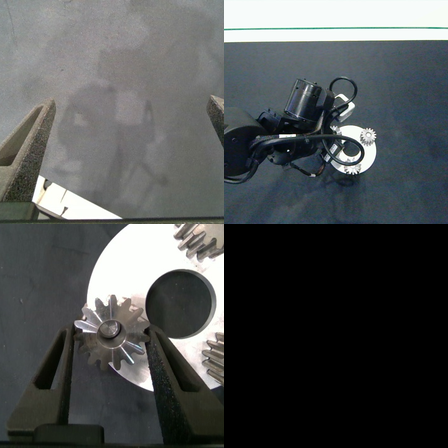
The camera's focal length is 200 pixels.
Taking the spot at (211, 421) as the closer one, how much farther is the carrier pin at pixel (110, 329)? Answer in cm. 4.5 cm.
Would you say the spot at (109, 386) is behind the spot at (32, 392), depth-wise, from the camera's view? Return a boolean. True
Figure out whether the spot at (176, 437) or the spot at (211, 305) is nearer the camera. The spot at (176, 437).
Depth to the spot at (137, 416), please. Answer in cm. 17.1 cm.
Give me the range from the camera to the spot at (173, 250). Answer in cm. 15.0 cm.
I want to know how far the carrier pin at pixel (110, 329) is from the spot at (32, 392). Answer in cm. 5.7 cm.
